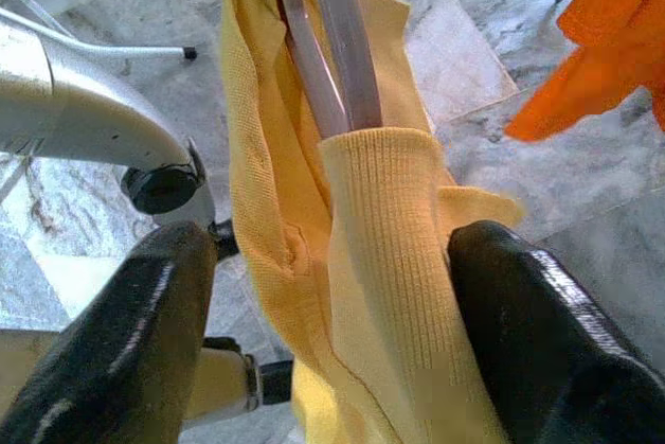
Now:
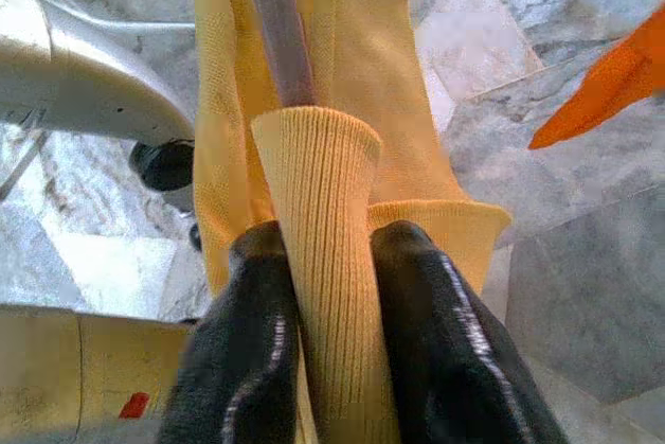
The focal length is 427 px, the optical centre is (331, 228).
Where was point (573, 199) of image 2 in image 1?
[549, 216]
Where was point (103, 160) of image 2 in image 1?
[90, 181]
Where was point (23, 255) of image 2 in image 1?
[8, 277]
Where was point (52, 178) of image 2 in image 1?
[38, 199]
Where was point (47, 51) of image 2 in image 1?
[48, 85]
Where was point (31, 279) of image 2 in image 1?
[15, 301]
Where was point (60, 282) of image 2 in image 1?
[46, 303]
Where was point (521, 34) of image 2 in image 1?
[496, 59]
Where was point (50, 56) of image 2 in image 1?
[51, 90]
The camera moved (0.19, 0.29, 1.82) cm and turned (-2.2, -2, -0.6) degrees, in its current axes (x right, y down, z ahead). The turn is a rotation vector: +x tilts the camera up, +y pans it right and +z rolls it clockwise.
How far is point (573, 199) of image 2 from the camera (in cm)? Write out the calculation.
In image 1: (549, 216)
Lens distortion: small
Without the rotation = (549, 216) rotated by (2.2, 2, 0.6) degrees = (569, 202)
Parallax in x = 569 − 573 = -4 px, too small to triangulate
Depth by eye ≈ 79.4 cm
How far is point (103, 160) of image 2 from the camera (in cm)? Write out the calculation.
In image 1: (90, 181)
Lens distortion: small
Without the rotation = (90, 181) rotated by (2.2, 2, 0.6) degrees = (109, 163)
Parallax in x = 109 − 103 = 6 px, too small to triangulate
Depth by eye ≈ 92.4 cm
